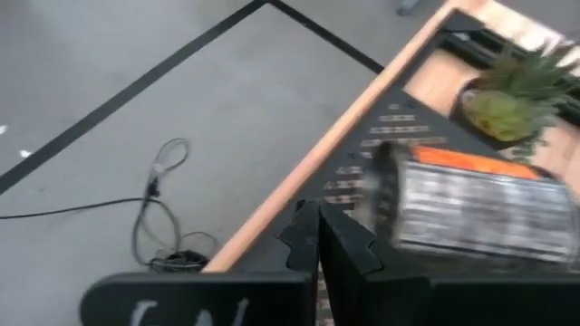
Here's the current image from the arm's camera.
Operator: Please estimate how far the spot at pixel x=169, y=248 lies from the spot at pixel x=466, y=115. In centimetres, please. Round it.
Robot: roughly 104 cm
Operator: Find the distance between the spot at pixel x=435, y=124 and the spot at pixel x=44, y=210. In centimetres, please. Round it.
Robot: roughly 135 cm
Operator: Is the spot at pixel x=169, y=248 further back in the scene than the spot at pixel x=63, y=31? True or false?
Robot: false
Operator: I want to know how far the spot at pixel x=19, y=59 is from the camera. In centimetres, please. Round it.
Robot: roughly 134 cm
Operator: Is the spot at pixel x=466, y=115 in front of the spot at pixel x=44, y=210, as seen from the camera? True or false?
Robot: true
